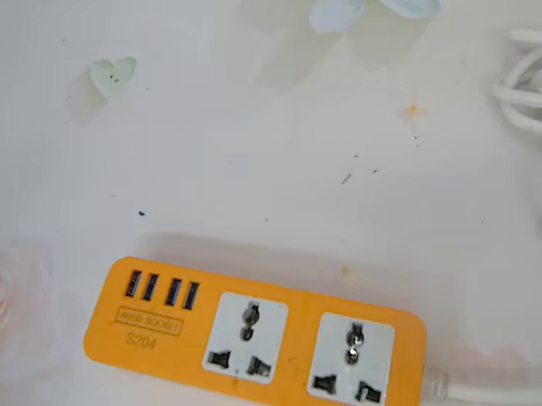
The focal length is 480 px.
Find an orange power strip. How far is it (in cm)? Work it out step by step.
Position in the image: (319, 356)
Edge pixels: (98, 301), (422, 379)
Span in pixels = √((422 - 98)² + (379 - 301)²) = 333 px
Real span ≈ 15.8 cm
Depth = focal length × real span / span in pixels = 480 × 15.8 / 333 = 22.8 cm
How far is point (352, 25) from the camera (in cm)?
33.0
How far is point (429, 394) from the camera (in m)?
0.223
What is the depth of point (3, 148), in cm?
32.4
